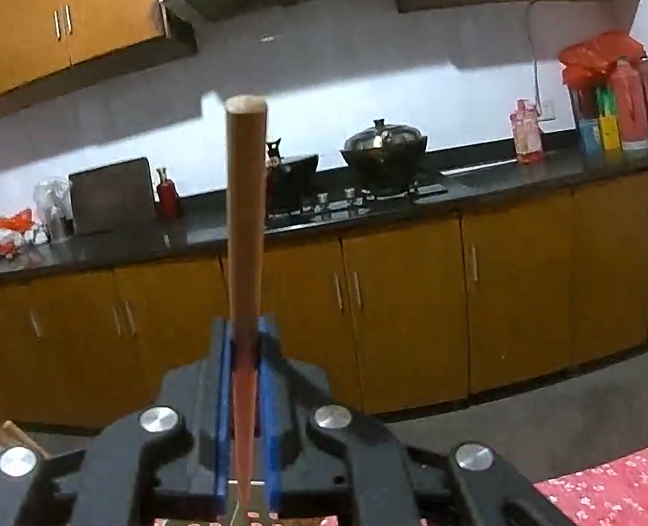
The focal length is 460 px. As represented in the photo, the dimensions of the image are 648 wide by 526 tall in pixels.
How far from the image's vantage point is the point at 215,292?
1.42 m

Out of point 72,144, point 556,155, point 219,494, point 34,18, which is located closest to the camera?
point 219,494

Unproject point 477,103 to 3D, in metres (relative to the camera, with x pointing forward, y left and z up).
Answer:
(1.800, -0.675, 0.655)

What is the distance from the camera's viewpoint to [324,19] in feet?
5.66

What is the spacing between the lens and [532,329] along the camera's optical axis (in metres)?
1.46

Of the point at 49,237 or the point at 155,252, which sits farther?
the point at 49,237

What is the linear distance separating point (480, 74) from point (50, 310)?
6.464 ft

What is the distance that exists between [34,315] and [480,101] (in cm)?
199.7

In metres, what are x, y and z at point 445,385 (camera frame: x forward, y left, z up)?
(1.514, -0.430, -0.423)

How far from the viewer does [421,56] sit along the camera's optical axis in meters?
1.76

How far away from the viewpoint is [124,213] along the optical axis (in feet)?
6.14

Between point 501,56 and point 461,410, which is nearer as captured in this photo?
point 461,410

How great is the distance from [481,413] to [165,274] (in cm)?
118.4

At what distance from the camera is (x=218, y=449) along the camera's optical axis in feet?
0.25

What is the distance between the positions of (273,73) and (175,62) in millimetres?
440

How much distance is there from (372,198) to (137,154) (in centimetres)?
108.5

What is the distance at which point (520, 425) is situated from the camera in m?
1.37

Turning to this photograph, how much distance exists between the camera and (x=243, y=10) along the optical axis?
1654 millimetres

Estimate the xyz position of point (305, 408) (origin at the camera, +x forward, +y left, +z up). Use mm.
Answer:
(88, 3, -29)

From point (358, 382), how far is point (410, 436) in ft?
0.88

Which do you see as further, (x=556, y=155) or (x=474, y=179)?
(x=556, y=155)

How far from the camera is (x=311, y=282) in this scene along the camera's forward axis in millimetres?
1410

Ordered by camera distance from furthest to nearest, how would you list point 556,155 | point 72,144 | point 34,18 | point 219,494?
point 72,144 → point 556,155 → point 34,18 → point 219,494
